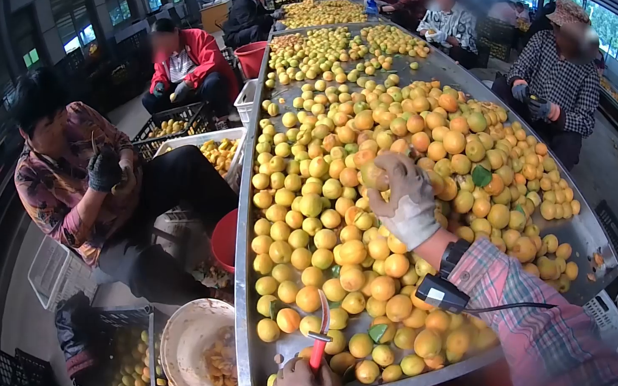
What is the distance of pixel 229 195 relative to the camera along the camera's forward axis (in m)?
0.998

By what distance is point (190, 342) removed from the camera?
2.069ft

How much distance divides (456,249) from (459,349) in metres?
0.205

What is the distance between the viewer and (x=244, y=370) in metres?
0.360

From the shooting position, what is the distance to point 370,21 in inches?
73.25

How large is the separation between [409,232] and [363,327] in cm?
23.6

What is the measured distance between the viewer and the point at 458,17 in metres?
1.280

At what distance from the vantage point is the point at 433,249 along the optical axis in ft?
1.027

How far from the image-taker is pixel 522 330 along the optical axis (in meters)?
0.190

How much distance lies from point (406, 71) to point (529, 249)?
1.081m

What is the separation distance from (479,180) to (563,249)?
0.334 m

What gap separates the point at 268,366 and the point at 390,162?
41.3 cm

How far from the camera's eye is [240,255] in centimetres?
51.9

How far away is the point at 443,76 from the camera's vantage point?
3.815 feet

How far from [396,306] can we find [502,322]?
196mm

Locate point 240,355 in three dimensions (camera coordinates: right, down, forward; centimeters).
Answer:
(-12.6, 28.0, 37.8)

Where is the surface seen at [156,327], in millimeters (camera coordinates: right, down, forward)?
(-481, 398, 617)

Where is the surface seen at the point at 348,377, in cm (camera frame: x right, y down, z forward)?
(6.6, 33.3, 37.9)
